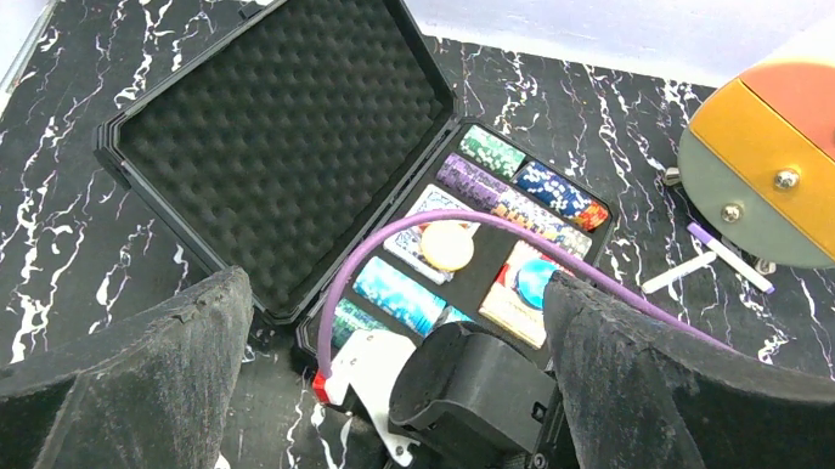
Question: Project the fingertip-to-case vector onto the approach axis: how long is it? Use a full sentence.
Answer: Measured along the approach axis, the fingertips are short of the case by 0.273 metres.

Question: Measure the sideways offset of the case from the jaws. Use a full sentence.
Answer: The side-to-side move that centers the gripper on the case is 0.104 metres left.

